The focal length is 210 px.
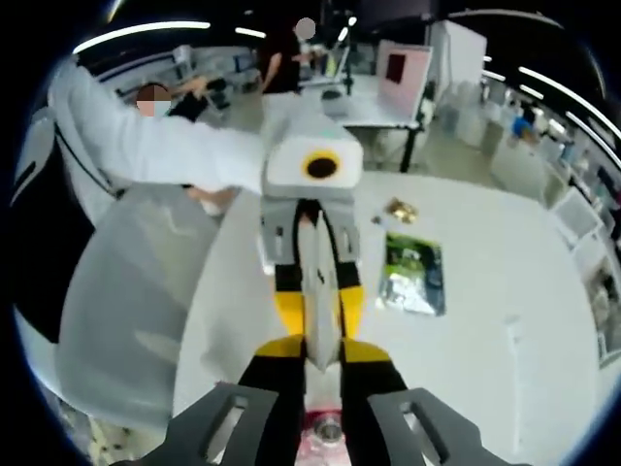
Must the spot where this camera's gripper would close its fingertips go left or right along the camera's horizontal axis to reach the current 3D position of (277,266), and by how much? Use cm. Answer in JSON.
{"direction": "left", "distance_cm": 4.7}

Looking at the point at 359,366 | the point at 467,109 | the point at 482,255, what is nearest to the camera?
the point at 359,366

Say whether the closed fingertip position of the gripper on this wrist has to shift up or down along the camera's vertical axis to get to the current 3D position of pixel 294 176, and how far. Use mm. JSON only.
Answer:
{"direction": "up", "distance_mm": 106}

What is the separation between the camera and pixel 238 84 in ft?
11.763

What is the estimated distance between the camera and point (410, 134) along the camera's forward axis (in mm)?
653

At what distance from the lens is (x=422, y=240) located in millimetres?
379

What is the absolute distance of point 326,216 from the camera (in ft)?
0.599

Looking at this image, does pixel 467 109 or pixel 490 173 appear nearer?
pixel 490 173

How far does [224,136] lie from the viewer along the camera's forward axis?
0.774 feet

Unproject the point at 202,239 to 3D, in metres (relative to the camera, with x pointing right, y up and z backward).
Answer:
(-0.256, 0.008, -0.383)

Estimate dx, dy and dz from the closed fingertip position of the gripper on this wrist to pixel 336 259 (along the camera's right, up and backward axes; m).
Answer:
(-0.001, 0.041, -0.045)

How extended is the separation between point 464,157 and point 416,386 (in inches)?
120.91

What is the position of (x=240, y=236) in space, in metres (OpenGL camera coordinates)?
(-0.165, 0.013, -0.387)

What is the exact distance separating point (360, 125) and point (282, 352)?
1.833 feet

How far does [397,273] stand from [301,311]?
233 mm

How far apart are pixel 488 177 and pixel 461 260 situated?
2.648m

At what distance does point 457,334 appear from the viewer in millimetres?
258

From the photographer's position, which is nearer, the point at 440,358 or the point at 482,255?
the point at 440,358

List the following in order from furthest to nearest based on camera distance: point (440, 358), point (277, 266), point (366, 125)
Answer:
point (366, 125), point (440, 358), point (277, 266)

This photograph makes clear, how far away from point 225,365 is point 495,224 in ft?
2.217

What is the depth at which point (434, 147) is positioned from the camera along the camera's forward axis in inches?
91.45

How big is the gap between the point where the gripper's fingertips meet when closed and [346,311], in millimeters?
30

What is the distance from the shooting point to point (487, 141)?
221.5 cm

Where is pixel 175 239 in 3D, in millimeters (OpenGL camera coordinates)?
(-306, 8, -346)

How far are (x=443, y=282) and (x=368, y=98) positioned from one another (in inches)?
28.51

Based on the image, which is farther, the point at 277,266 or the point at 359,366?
the point at 277,266

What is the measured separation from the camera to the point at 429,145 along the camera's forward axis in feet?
7.707
